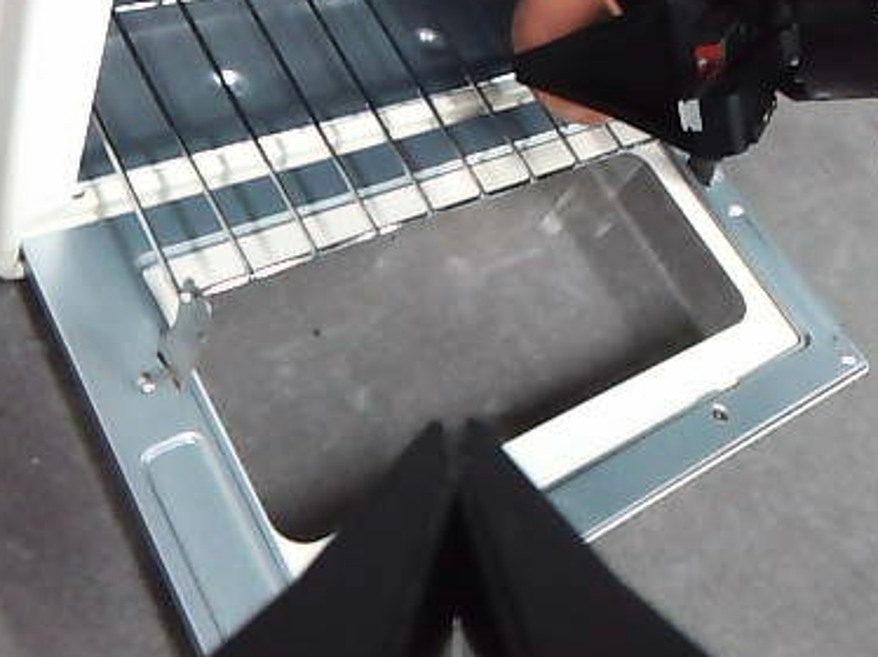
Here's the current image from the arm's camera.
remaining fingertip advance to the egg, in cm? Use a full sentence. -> Only counting the approach direction, the egg is forward of the fingertip plane by 29.8 cm.
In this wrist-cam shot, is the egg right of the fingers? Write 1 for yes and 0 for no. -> 1
